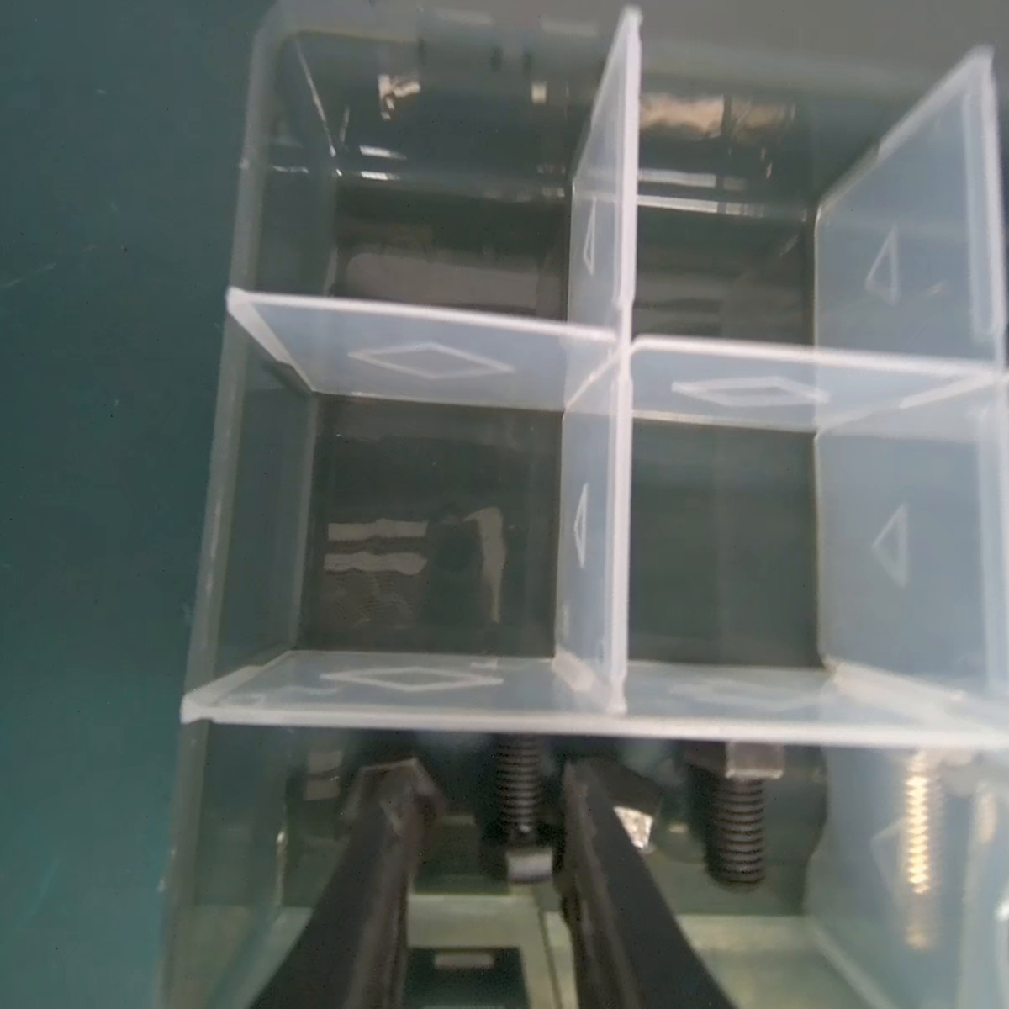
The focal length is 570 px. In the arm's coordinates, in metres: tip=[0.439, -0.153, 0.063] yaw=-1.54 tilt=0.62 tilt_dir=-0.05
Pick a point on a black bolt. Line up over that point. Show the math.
Black bolt: at (515, 788)
Spot straight below the gripper: (470, 730)
Gap right in the image ~ 0.011 m
Gap up in the image ~ -0.010 m
Image right, in the arm's axes = (cos(yaw), sin(yaw)) = (cos(-1.54), sin(-1.54)) = (0.031, -1.000)
Image up, in the arm's axes = (-sin(yaw), cos(yaw)) = (1.000, 0.031)
Move = gap right * image right + gap up * image up = 0.011 * (0.031, -1.000) + (-0.010) * (1.000, 0.031) = (-0.010, -0.011) m
New position = tip + move = (0.439, -0.153) + (-0.010, -0.011) = (0.429, -0.164) m
Distance to move = sqrt((-0.010)**2 + (-0.011)**2) = 0.015 m
Lined up to begin with (within 0.02 m)? 0.015 < 0.02, so yes
